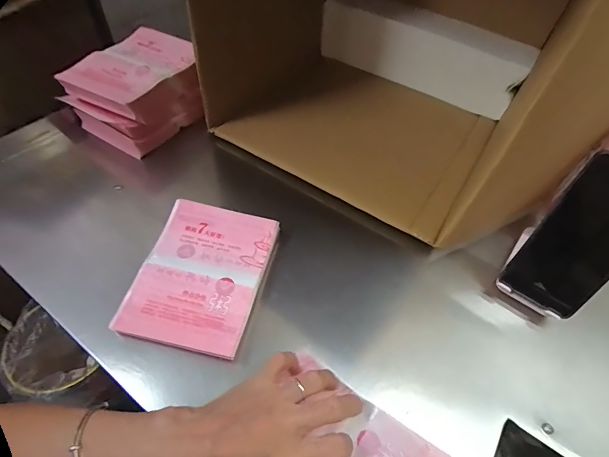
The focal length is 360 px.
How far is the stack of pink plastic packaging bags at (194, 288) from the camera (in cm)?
38.2
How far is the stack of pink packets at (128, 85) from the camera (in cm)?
52.5
